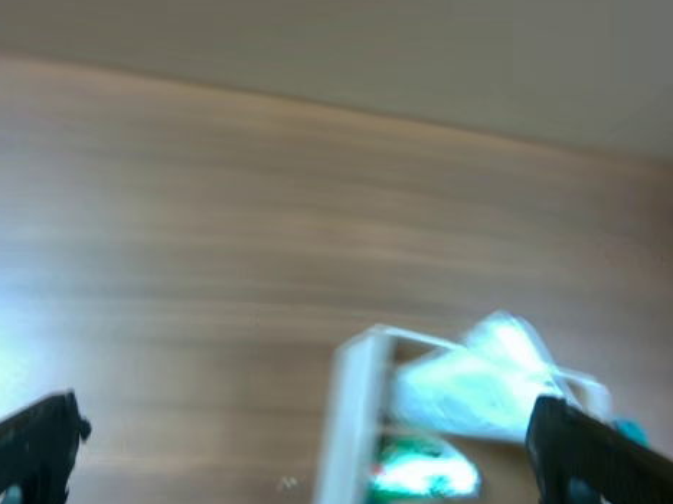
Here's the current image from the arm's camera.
[INFO] the spot at pixel (467,210) depth: 53.0 centimetres
[INFO] the spot at pixel (474,270) depth: 50.6 centimetres
[INFO] the spot at pixel (518,342) depth: 25.5 centimetres
[INFO] the spot at pixel (94,290) depth: 40.2 centimetres
[INFO] the spot at pixel (149,35) depth: 43.4 centimetres
[INFO] the spot at pixel (507,255) depth: 52.2 centimetres
